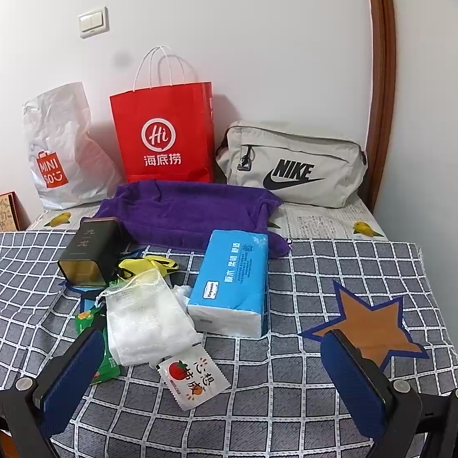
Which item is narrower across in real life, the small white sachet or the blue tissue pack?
the small white sachet
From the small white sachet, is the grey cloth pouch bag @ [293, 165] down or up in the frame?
up
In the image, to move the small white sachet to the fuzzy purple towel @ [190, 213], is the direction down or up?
up
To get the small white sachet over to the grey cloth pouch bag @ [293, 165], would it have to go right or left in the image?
right
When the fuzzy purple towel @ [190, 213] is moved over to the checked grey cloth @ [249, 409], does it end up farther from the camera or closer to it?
closer
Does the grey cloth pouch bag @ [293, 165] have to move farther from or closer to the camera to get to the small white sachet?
closer
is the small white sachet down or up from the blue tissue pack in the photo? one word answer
down
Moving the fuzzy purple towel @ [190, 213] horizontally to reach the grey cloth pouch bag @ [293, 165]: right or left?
right
